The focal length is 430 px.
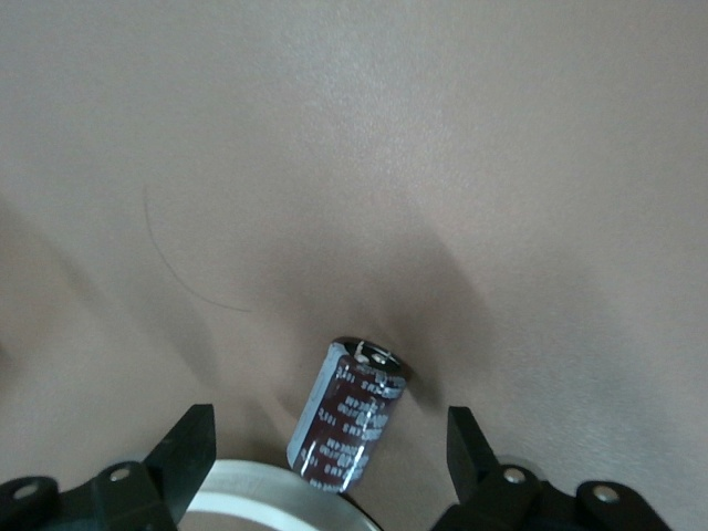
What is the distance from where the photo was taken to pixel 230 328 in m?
0.173

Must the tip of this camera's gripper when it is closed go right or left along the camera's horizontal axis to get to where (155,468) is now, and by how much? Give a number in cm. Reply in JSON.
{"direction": "left", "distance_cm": 4.5}

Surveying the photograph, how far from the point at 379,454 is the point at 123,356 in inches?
4.56

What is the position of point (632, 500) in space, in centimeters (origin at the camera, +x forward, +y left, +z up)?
(9.6, -6.2, -5.2)

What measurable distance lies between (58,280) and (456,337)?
16.9 centimetres

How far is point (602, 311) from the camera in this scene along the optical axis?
0.151 meters

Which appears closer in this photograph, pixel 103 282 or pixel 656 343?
pixel 656 343

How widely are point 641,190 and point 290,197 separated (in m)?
0.123

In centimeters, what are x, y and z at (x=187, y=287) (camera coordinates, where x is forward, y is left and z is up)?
(17.4, 6.9, -0.7)

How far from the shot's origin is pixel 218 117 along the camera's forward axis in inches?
6.44

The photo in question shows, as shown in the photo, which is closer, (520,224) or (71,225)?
(520,224)

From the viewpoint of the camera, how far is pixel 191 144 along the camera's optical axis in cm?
16.7

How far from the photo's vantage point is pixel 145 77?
166 mm

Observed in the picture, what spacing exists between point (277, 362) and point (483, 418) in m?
0.083

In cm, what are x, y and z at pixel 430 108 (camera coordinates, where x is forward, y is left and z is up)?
(15.2, -2.6, 5.7)

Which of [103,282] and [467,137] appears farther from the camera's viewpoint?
[103,282]

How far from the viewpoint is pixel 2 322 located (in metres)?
0.190

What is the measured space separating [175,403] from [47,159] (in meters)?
0.115

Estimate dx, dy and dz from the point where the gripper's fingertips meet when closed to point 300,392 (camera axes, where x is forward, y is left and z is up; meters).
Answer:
(0.008, 0.013, 0.013)

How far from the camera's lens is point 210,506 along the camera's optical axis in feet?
0.516

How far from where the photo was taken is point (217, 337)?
17.5cm

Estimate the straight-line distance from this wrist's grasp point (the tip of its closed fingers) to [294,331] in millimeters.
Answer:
41

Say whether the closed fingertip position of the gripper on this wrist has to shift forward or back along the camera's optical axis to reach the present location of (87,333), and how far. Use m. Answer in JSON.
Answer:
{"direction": "forward", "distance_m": 0.020}

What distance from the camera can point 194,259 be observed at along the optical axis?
172mm

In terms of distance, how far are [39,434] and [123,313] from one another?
7.4 cm
